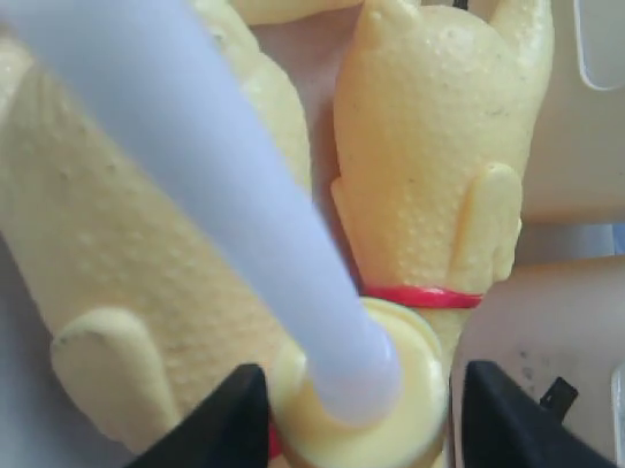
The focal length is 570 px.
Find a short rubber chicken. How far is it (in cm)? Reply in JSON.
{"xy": [441, 89], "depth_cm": 20.9}
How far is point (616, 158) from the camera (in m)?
0.243
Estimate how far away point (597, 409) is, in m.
0.244
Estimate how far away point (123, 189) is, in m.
0.124
